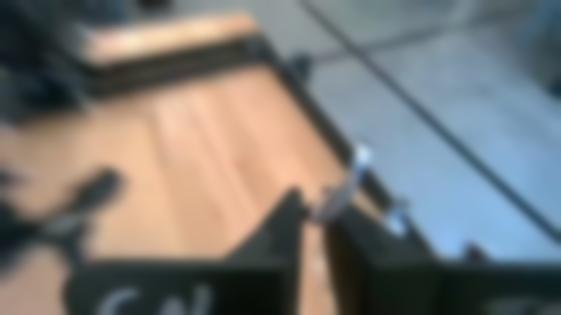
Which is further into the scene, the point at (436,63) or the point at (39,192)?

point at (436,63)

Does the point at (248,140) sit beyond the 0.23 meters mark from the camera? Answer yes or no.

Yes

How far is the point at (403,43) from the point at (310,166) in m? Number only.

2.26

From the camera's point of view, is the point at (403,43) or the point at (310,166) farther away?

point at (403,43)

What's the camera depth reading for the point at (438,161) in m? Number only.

1.55

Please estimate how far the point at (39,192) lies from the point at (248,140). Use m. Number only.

0.29

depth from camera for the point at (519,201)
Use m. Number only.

1.44

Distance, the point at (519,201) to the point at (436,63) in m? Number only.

1.17

